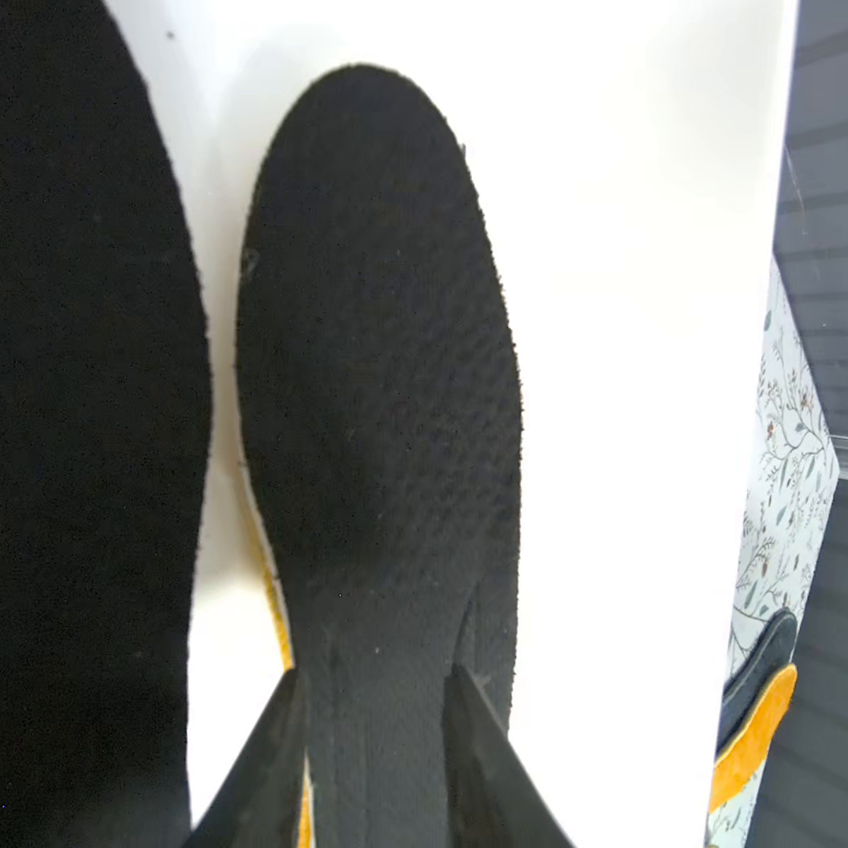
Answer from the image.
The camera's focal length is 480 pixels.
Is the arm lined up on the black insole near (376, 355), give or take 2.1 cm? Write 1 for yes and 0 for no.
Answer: 0
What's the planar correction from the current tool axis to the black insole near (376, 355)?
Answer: Right: 0.1 cm, up: 5.3 cm.
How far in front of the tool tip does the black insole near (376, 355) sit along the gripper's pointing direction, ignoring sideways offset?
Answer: 3.8 cm.
